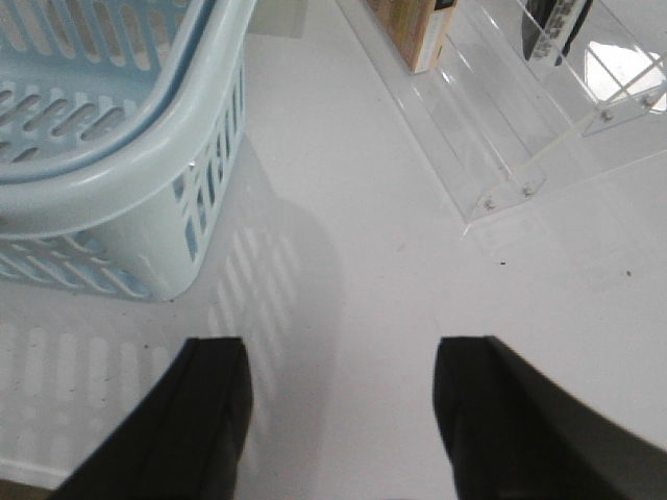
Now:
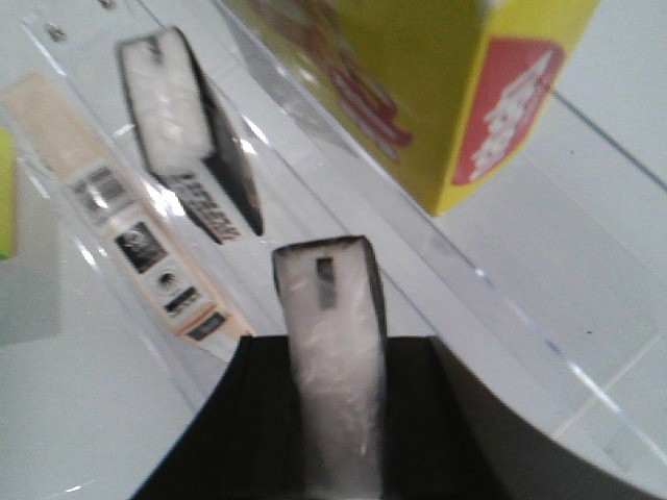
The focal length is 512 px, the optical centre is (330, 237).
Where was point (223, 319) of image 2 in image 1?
[449, 5]
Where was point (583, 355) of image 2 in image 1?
[651, 135]
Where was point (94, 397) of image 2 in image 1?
[318, 77]
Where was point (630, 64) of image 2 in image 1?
out of view
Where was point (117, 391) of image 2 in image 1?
[334, 77]
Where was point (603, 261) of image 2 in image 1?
out of view
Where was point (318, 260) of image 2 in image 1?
moved
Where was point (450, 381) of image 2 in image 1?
on the gripper
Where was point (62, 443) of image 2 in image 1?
[293, 94]
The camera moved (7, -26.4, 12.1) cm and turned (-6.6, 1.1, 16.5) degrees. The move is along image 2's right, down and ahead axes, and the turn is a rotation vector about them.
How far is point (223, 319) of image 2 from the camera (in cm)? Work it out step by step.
Same point in image 1: (449, 5)
Lens distortion: small
Corrected for the turn = (449, 5) rotated by (6.6, -1.1, -16.5) degrees = (362, -94)
Disparity in y = -94 - 319 = -413 px
Pixels from centre = -94 - 237 = -331 px
Depth = (focal length × move down - pixels from centre × move ahead) / disparity = (512 × (-26.4) - (-331) × 12.1) / (-413) = (-13516.8 - (-4005.1)) / (-413) = -9511.7 / (-413) = 23.0 cm
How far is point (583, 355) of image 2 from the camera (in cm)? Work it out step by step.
Same point in image 1: (651, 135)
Lens distortion: small
Corrected for the turn = (651, 135) rotated by (6.6, -1.1, -16.5) degrees = (598, -15)
Disparity in y = -15 - 355 = -370 px
Pixels from centre = -15 - 237 = -252 px
Depth = (focal length × move down - pixels from centre × move ahead) / disparity = (512 × (-26.4) - (-252) × 12.1) / (-370) = (-13516.8 - (-3049.2)) / (-370) = -10467.6 / (-370) = 28.3 cm
